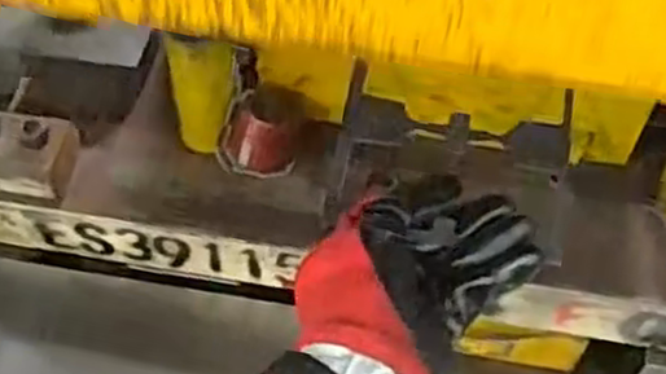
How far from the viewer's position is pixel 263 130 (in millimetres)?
583

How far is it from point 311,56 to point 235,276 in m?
0.144

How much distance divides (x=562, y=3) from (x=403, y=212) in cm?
23.8

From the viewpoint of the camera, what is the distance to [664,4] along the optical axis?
0.230 metres

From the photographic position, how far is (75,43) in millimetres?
641

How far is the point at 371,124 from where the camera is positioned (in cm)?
50.4

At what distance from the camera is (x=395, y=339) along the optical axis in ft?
1.287

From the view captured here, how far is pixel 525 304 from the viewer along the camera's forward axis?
57.1 centimetres

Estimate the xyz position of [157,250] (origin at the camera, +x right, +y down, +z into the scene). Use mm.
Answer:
(-111, 40, 603)

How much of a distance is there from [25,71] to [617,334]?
1.368 ft

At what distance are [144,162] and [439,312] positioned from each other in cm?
24.3

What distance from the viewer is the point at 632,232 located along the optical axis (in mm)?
587

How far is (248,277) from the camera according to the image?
23.46 inches

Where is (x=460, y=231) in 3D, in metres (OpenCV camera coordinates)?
(0.064, 0.022, 0.480)

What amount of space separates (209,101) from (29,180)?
0.387ft

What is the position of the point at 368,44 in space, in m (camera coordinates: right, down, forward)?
(0.009, -0.037, 0.257)

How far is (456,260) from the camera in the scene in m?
0.465
